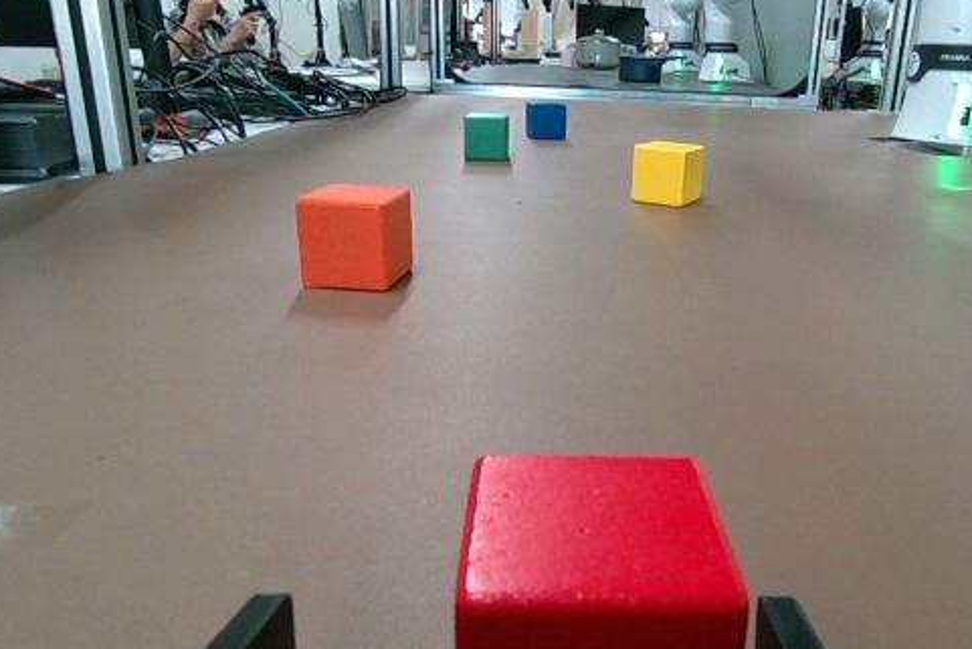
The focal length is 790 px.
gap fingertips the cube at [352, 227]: 11.7 in
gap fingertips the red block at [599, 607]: 1.7 in
